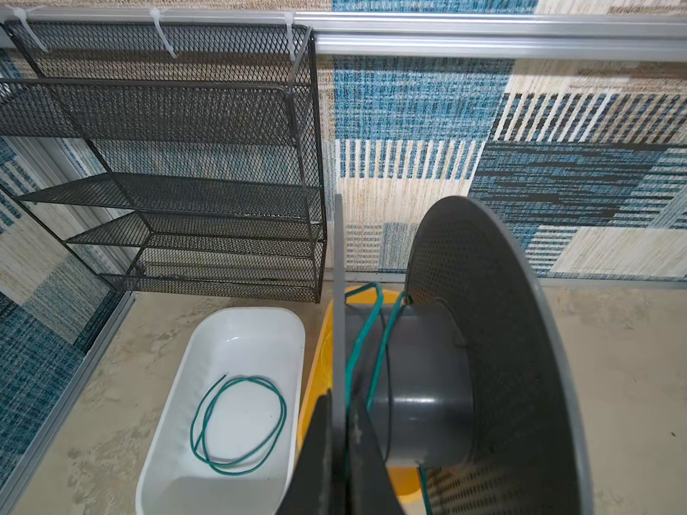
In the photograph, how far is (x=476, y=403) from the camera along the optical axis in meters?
0.124

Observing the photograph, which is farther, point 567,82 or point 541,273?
point 541,273

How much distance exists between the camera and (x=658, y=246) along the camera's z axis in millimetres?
522

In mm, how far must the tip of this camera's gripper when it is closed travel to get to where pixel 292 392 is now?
362

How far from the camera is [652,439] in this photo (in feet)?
1.288

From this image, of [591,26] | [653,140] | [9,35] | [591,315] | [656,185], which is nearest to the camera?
[591,26]

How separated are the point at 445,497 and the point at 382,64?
38.2cm

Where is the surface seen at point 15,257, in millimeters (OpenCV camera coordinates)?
(-464, 0, 405)

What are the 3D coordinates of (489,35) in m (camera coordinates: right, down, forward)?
(0.142, -0.202, 0.274)

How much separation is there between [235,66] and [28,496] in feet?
1.771

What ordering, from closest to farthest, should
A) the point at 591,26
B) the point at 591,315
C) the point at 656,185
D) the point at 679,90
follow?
1. the point at 591,26
2. the point at 679,90
3. the point at 656,185
4. the point at 591,315

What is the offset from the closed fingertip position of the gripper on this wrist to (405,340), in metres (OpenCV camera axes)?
(0.030, -0.012, 0.040)

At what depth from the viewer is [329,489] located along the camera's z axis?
0.063 m

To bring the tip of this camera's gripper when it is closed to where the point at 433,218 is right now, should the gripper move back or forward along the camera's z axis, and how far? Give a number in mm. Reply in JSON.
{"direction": "forward", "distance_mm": 69}

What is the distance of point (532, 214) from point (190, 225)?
597mm

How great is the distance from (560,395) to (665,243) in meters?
0.681

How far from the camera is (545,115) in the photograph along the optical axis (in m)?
0.376

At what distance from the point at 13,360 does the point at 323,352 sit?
1.428 ft

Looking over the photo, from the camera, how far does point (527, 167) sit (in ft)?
1.409

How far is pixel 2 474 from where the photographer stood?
1.314ft

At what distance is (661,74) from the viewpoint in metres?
0.336

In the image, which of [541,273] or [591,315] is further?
[541,273]

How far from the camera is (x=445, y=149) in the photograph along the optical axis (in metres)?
0.416

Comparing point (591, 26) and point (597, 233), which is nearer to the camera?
point (591, 26)

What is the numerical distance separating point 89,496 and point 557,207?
29.91 inches

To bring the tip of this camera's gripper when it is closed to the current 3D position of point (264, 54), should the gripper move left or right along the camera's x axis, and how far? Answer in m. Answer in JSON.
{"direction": "left", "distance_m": 0.081}

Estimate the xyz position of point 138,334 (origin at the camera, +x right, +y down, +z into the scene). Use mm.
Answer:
(-348, 122, 492)
